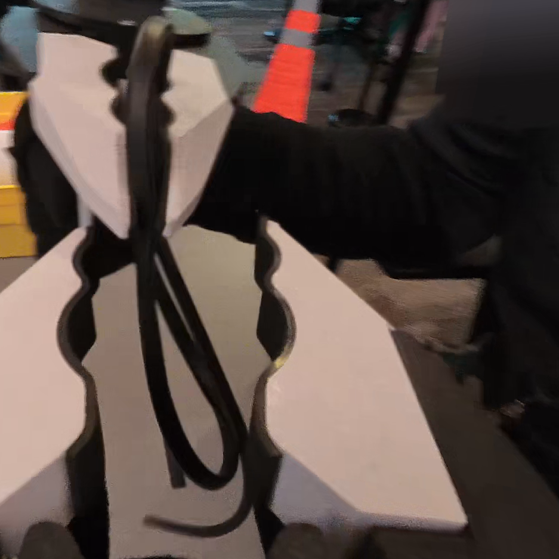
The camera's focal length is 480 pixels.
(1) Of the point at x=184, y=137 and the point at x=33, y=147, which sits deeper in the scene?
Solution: The point at x=33, y=147.
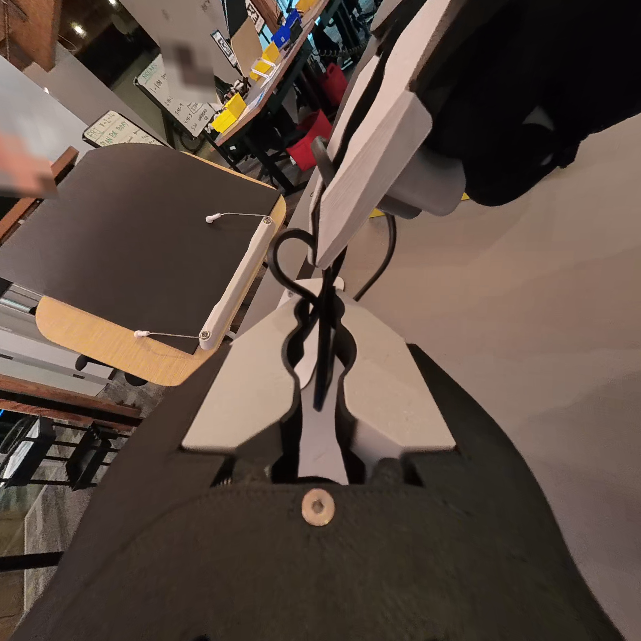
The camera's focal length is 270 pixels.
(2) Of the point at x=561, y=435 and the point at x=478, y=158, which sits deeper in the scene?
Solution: The point at x=561, y=435.
